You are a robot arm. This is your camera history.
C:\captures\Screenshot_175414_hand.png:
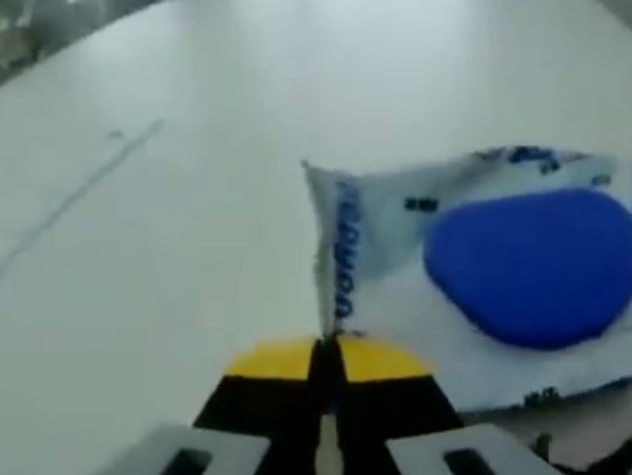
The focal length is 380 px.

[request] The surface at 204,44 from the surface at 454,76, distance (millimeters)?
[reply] 342 millimetres
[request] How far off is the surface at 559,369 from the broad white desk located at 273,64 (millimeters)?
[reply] 370 millimetres
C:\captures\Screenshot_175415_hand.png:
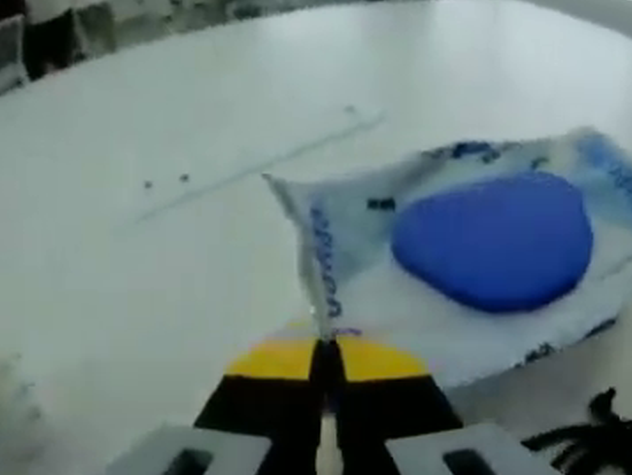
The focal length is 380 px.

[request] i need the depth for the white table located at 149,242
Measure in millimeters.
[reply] 251 millimetres
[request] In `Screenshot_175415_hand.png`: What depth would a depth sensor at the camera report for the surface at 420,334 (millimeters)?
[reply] 131 millimetres
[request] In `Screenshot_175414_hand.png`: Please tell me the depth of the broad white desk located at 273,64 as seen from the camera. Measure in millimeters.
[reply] 365 millimetres
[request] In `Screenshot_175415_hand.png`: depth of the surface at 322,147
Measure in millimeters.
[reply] 337 millimetres
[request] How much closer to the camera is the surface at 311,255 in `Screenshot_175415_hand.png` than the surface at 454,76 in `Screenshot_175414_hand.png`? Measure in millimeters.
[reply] 166 millimetres
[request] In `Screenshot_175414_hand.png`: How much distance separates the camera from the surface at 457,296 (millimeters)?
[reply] 134 millimetres
